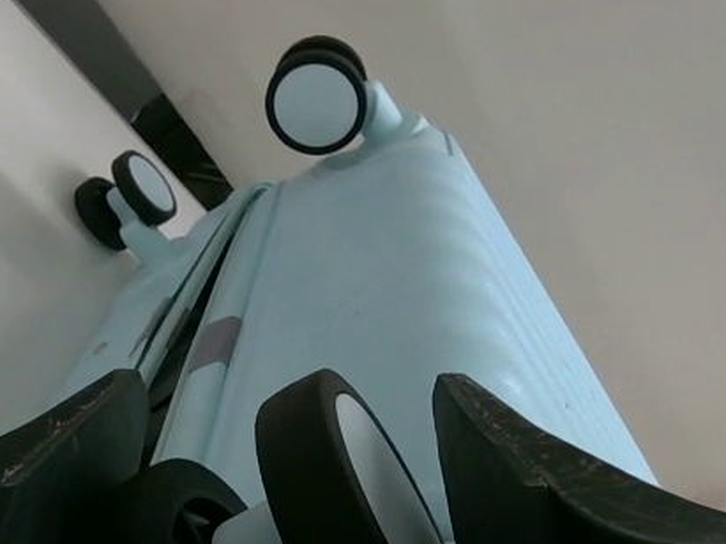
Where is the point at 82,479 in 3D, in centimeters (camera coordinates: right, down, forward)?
(-4.4, 3.2, 10.3)

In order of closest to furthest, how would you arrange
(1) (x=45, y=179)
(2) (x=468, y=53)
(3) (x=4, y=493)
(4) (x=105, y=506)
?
(3) (x=4, y=493) → (4) (x=105, y=506) → (1) (x=45, y=179) → (2) (x=468, y=53)

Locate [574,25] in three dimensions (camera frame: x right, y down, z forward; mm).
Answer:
(171, -199, 582)

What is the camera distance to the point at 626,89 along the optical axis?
611 mm

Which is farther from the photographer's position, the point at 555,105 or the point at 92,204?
the point at 555,105

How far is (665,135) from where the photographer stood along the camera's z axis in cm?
63.4

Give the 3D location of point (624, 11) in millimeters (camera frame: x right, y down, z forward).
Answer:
(207, -207, 574)

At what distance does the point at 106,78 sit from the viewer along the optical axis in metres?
0.621

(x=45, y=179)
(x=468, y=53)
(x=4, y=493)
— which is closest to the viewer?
(x=4, y=493)

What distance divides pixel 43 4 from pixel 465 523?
61.3 centimetres

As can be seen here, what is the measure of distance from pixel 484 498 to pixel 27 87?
0.477 m

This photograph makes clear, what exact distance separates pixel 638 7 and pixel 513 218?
0.209 meters

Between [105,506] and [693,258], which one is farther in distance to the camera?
[693,258]

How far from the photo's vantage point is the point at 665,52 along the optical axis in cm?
59.2

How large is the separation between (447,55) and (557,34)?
89mm

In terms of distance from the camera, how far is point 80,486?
10.3 cm

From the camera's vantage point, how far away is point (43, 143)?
464mm

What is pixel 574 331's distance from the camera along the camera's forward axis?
2.526ft

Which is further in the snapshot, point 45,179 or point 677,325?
point 677,325

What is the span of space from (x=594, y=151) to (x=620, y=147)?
2.3 cm

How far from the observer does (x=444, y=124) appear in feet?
2.086

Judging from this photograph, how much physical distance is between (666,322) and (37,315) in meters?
0.631

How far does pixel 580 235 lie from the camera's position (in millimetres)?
698
